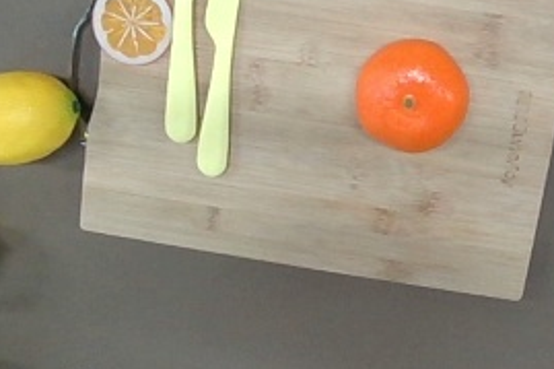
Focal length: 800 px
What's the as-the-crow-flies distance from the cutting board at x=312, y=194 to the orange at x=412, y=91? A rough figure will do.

Looks like 127 millimeters.

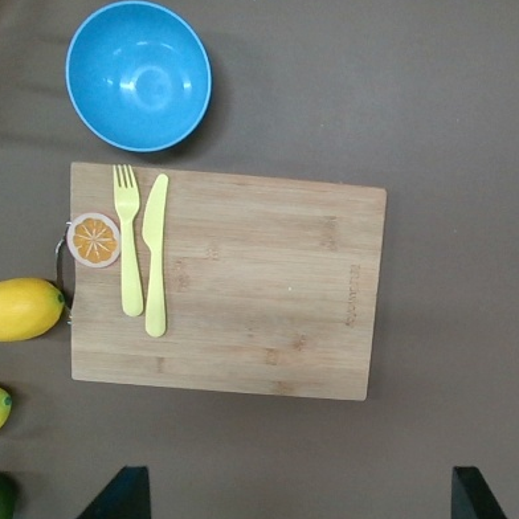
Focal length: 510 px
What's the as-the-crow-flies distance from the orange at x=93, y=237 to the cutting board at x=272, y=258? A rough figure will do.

Looks like 188 millimeters.

